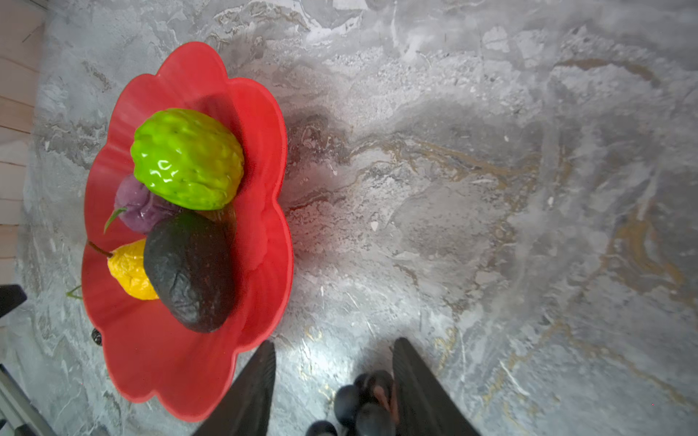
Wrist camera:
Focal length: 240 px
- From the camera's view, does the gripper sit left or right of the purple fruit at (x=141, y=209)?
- Right
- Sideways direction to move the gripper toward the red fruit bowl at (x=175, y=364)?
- Left
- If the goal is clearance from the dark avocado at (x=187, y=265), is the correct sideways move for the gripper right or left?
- Right
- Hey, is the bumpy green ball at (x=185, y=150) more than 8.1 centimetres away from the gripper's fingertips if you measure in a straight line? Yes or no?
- Yes
